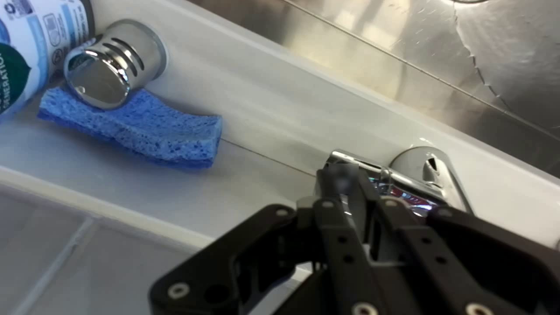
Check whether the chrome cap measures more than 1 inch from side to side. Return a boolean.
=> true
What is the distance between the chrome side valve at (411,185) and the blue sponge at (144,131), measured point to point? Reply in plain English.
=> About 7.4 inches apart.
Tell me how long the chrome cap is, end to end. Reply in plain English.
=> It measures roughly 2.7 inches.
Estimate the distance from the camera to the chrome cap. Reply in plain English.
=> 7.8 inches from the camera.
